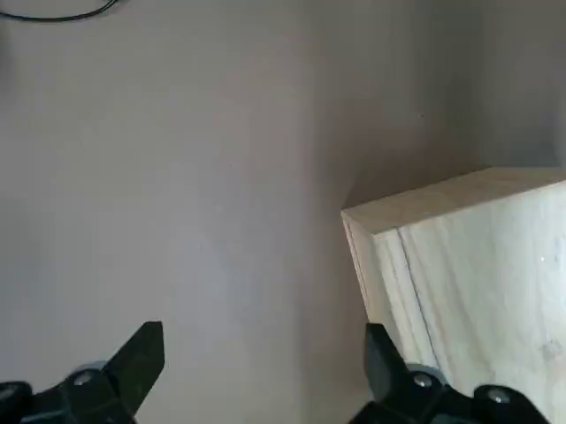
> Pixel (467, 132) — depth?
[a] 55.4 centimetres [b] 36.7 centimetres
[a] 55.4 centimetres
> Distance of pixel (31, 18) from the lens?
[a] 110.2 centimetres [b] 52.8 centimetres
[b] 52.8 centimetres
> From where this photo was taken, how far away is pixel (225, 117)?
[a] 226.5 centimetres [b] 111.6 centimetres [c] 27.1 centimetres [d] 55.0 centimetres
[d] 55.0 centimetres
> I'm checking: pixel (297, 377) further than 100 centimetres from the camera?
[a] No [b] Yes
[a] No
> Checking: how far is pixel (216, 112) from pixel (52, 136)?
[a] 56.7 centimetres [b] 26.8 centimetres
[b] 26.8 centimetres
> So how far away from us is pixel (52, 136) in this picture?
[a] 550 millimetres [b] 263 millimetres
[a] 550 millimetres
